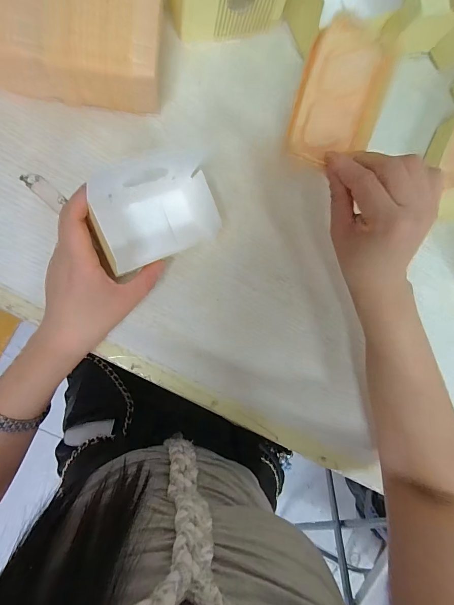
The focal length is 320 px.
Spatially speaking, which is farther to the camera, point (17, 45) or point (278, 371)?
point (278, 371)

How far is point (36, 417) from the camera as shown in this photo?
0.283 m

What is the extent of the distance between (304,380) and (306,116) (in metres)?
0.259

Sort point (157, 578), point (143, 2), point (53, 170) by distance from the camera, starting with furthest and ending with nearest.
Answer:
point (53, 170) → point (143, 2) → point (157, 578)

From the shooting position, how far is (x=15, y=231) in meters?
0.303

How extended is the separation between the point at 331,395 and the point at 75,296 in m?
0.281

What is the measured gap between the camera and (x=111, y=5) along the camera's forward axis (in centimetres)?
25.2

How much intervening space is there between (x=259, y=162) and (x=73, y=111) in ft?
0.616

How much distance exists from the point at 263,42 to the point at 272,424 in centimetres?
40.6

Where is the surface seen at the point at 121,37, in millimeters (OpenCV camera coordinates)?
(-86, -214, 255)

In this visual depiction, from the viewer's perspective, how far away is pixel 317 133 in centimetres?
26.2

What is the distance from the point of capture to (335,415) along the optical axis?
354mm

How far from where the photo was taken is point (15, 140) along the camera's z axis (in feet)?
0.982

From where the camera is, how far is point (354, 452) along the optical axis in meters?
0.358

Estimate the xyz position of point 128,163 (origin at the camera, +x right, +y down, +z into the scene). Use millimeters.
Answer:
(-97, -137, 310)

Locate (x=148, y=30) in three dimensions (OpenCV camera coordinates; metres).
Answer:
(-0.064, -0.222, 0.257)

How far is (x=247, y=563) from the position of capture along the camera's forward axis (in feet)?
0.699

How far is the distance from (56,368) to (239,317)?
0.591ft

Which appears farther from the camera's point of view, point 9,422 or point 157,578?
point 9,422

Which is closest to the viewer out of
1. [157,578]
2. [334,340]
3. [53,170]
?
[157,578]

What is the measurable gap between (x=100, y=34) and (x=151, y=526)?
0.376m

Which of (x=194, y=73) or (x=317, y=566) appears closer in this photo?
(x=317, y=566)

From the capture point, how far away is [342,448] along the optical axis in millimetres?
357
